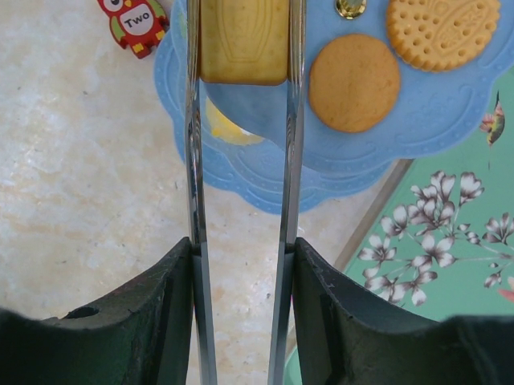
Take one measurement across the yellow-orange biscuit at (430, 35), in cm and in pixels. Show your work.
Actual size ≈ 4.3 cm
Edge pixels: (388, 35), (491, 35)
Size in the image = 491 - 388 = 103 px
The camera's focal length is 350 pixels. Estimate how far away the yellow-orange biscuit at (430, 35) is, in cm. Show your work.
Distance from the camera = focal length · actual size / size in the image = 350 · 4.3 / 103 = 14.6 cm
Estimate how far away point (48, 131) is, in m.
0.347
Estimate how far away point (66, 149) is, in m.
0.351
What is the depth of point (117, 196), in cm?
36.1
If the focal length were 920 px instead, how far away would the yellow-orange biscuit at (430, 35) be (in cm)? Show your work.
Distance from the camera = focal length · actual size / size in the image = 920 · 4.3 / 103 = 38.4 cm
